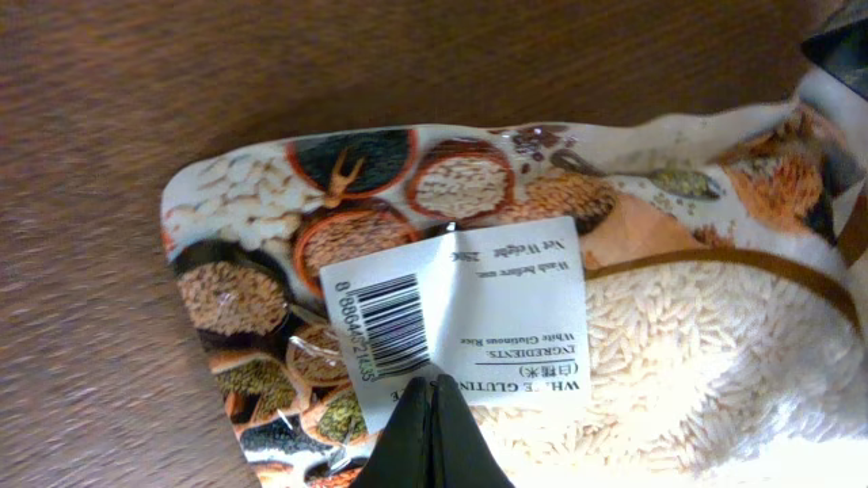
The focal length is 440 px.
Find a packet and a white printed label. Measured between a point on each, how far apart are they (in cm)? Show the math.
Packet: at (712, 202), depth: about 8.9 cm
White printed label: at (459, 304), depth: about 8.8 cm
Offset across the image: about 5.6 cm
Depth offset = 8.9 - 8.8 = 0.1 cm
Distance = sqrt(offset across the image^2 + depth offset^2) = sqrt(5.6^2 + 0.1^2) = 5.6 cm
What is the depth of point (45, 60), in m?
0.071
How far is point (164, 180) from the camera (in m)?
0.080
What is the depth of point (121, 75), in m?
0.075
